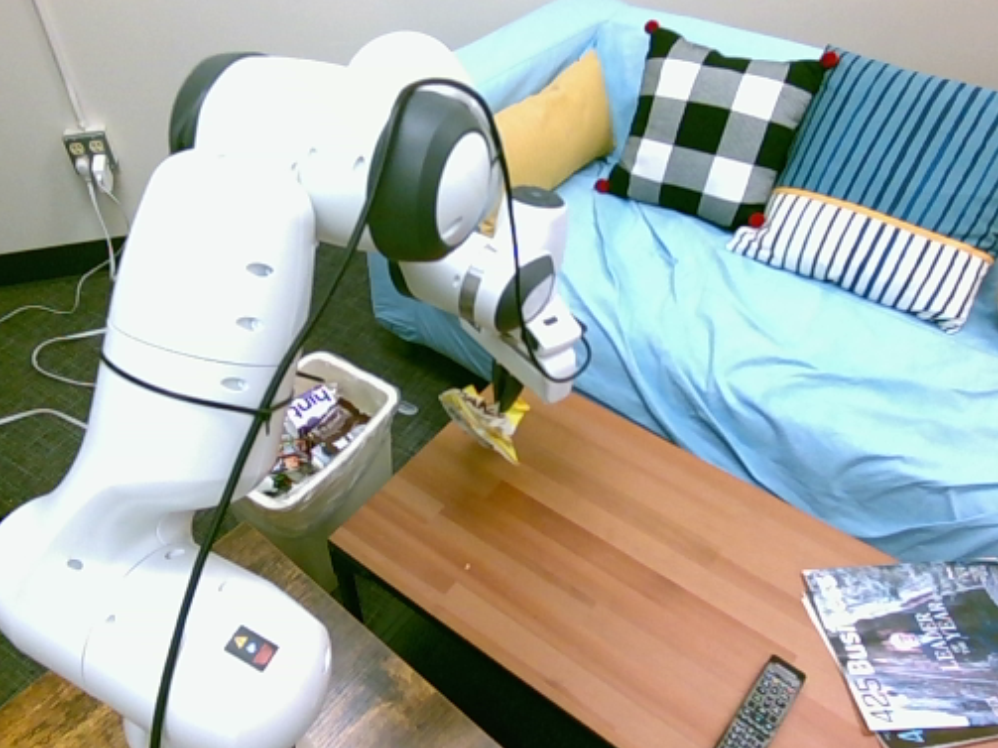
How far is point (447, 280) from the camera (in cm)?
85.6
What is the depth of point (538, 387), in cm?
99.6
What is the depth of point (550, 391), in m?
0.972
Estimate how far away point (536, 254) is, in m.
0.856
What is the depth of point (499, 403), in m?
1.112
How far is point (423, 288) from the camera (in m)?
0.876
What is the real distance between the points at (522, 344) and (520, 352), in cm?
3.5
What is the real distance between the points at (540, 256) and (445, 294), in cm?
11.4
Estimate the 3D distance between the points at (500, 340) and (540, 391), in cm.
9.3
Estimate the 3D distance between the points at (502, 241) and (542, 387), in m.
0.217
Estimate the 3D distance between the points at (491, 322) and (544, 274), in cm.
7.9
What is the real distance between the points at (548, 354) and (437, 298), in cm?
16.0
